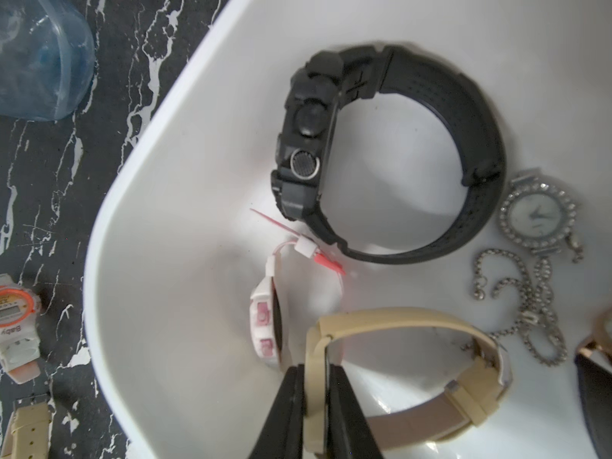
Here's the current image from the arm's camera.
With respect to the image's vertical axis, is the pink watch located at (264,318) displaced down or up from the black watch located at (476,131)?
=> Down.
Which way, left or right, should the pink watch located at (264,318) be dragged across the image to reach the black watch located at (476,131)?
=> Right.
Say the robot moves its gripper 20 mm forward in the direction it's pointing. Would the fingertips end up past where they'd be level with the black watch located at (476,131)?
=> No.
